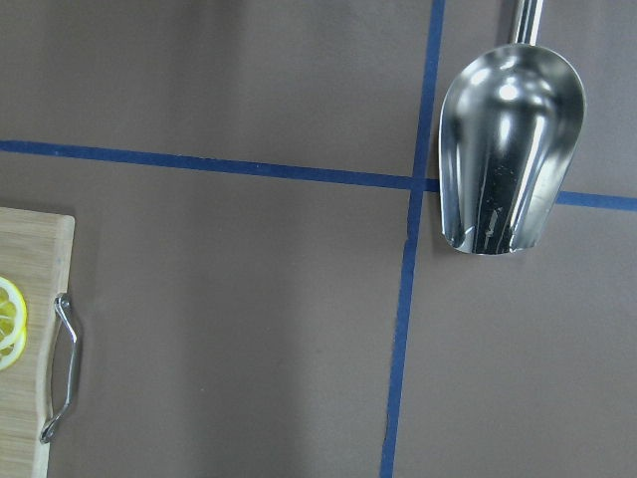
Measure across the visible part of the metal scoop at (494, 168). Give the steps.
Real size ≈ 15.2 cm
Edge pixels: (468, 252), (535, 42)
Apparent size = √((535 - 468)² + (252 - 42)²) = 220 px
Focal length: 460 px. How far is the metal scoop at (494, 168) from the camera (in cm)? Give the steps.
Distance from the camera = focal length · real size / apparent size = 460 · 15.2 / 220 = 31.8 cm
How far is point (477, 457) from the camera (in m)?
0.355
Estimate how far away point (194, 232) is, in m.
0.362
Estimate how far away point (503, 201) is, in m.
0.331
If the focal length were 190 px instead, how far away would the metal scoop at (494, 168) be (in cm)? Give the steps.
Distance from the camera = focal length · real size / apparent size = 190 · 15.2 / 220 = 13.1 cm
